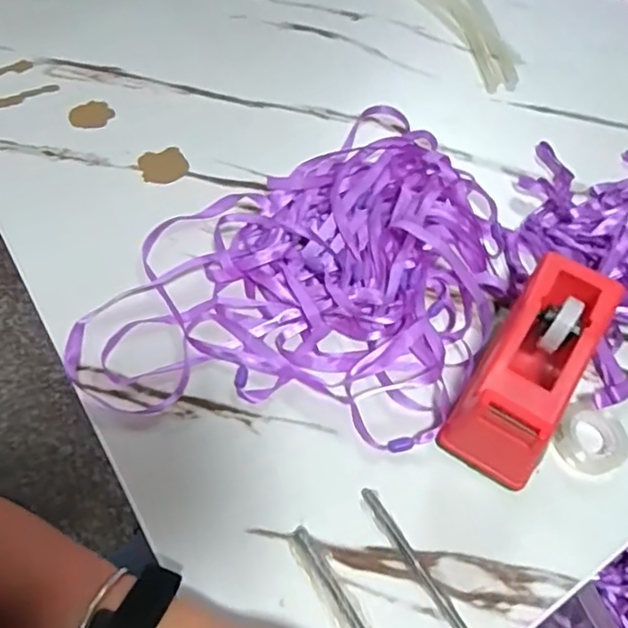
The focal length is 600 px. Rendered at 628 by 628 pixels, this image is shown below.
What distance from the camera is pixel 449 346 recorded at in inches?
18.10

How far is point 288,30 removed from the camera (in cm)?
68.0

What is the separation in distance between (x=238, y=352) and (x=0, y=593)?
20.2 centimetres

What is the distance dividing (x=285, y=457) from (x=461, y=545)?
4.82 inches

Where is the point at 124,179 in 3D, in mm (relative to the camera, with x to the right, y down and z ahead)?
(-171, -122, 537)

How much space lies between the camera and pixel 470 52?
2.265ft

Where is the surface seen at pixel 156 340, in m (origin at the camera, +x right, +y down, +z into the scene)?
(-0.116, 0.019, 0.441)

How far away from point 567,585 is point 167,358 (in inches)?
11.63

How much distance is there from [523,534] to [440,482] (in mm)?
58

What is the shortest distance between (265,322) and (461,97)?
378mm

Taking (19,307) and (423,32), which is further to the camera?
(19,307)

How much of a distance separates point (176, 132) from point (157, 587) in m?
0.399

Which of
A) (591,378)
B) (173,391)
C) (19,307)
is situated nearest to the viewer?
(173,391)

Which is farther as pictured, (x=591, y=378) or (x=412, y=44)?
(x=412, y=44)

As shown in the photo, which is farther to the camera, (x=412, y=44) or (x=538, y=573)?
(x=412, y=44)

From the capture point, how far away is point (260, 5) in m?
0.710

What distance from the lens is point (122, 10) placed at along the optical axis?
0.685m

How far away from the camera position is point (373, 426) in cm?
41.8

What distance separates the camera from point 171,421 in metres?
0.409

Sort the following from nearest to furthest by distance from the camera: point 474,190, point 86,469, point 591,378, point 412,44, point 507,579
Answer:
point 507,579 < point 591,378 < point 474,190 < point 412,44 < point 86,469

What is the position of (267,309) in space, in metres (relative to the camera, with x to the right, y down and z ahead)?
(-0.035, -0.004, 0.452)

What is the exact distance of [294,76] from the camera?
27.70 inches

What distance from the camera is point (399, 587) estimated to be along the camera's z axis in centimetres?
36.4
